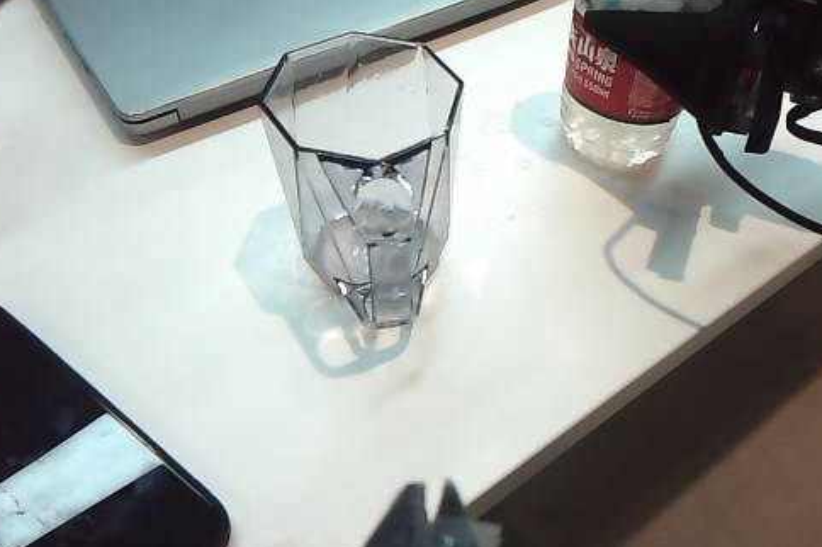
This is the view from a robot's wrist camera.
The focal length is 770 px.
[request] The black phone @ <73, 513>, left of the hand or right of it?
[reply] left
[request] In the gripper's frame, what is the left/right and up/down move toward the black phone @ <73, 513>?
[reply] 0.148 m left / 0.154 m down
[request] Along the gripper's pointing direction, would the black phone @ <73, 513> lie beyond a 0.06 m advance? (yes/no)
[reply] yes
